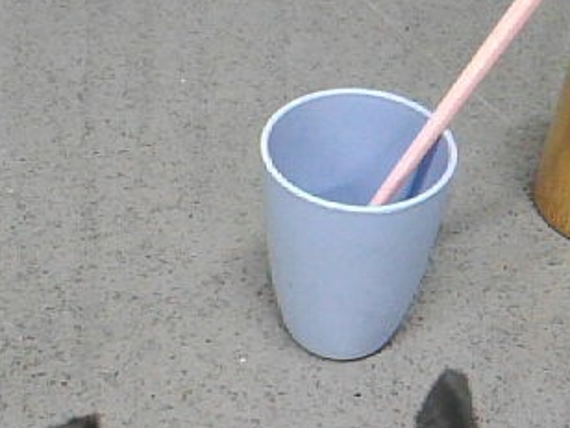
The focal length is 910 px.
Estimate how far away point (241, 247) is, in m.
0.474
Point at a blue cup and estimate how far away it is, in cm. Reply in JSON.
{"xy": [348, 260], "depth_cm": 35.7}
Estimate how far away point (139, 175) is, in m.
0.513
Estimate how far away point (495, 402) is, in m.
0.406
